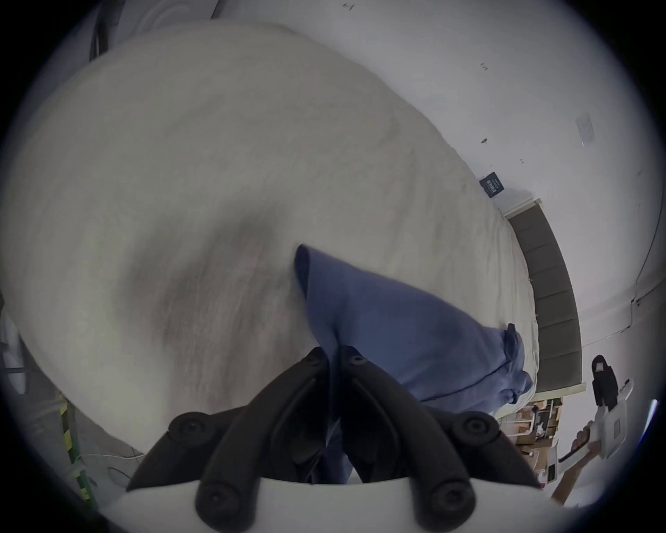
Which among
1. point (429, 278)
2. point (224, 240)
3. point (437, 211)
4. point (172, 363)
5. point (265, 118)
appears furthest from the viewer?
point (437, 211)

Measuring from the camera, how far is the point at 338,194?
18.4cm

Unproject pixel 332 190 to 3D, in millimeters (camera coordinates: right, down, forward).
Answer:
(-1, -74, 181)

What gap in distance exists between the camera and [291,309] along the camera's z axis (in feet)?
0.429

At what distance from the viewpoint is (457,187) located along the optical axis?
0.437 meters

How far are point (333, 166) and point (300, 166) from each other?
41 mm

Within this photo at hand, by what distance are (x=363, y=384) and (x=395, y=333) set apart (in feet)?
0.335

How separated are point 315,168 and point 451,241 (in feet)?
0.818

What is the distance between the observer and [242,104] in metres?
0.156

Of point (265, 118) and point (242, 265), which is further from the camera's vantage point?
point (265, 118)

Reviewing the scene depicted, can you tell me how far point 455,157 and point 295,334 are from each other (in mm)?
918

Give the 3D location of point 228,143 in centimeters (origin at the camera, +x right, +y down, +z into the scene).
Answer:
(-9.4, -11.0, 13.7)

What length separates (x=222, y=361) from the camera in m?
0.099

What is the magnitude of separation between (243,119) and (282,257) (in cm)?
15.7

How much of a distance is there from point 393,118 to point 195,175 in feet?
1.484

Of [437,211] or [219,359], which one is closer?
[219,359]

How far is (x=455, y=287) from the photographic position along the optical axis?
0.845ft

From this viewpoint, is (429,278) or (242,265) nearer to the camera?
(242,265)

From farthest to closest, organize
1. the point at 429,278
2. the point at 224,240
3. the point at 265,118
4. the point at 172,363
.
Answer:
the point at 429,278 → the point at 265,118 → the point at 224,240 → the point at 172,363

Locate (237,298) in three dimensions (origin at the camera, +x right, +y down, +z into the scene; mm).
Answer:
(-61, 20, 115)

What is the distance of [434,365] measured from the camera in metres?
0.184

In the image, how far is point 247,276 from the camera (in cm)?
12.1

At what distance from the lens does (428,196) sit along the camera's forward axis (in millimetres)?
294
